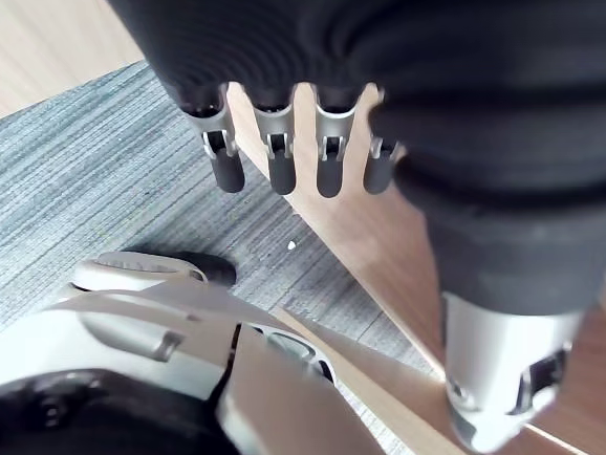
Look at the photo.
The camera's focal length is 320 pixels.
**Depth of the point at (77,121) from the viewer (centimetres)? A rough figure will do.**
About 55 centimetres.

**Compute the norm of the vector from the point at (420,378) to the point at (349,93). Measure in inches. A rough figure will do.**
roughly 5 inches

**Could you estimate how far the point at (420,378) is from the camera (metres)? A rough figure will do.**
About 0.15 metres.

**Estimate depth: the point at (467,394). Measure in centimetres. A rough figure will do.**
The point at (467,394) sits about 7 centimetres away.

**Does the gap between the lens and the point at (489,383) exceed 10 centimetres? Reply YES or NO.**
NO

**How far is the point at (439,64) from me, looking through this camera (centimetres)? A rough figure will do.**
I'd say 5 centimetres.

